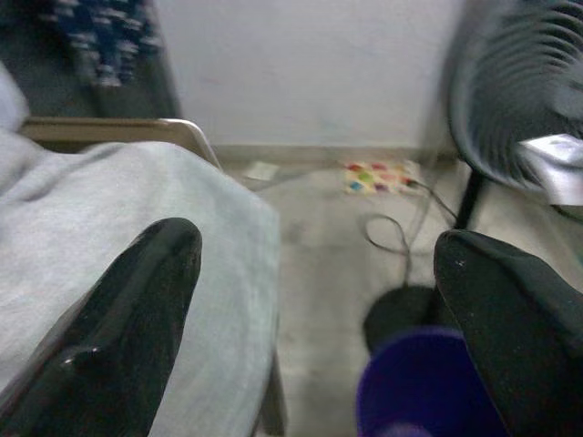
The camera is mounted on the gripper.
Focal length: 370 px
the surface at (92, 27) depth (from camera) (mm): 714
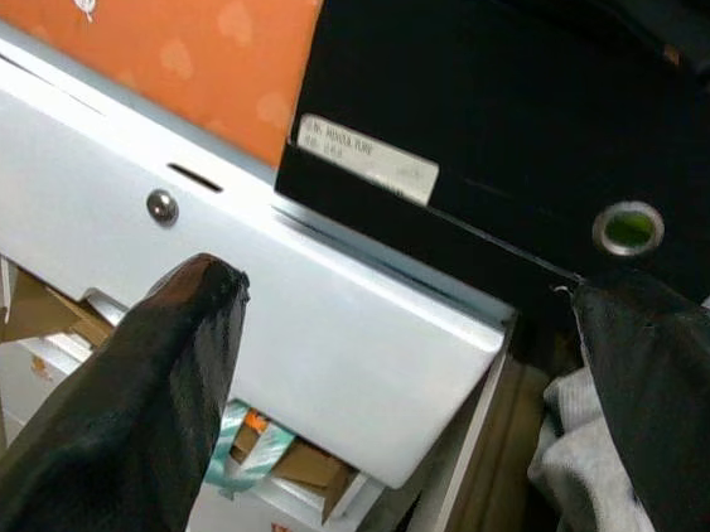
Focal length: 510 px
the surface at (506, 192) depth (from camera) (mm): 212
